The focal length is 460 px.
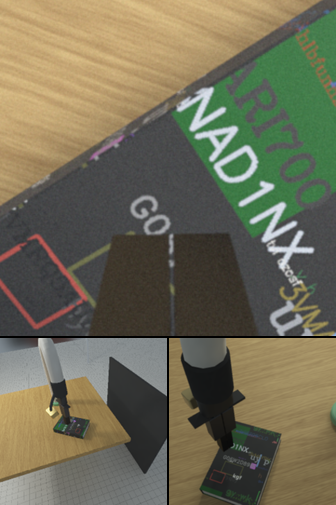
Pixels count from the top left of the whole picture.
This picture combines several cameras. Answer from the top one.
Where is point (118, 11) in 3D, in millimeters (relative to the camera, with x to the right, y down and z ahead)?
(-18, -55, 161)

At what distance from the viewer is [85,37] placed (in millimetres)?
164

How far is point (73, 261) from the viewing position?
6.15 inches

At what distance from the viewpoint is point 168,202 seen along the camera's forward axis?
0.149 m

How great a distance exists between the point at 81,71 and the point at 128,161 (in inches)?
1.74

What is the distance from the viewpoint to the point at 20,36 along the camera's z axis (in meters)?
0.164

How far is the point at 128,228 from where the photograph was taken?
15.2cm

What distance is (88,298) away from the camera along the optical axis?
160 mm

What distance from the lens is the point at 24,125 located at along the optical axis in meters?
0.174

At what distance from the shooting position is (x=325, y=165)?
5.64 inches

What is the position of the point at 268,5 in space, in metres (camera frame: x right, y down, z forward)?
(0.035, -0.057, 0.158)
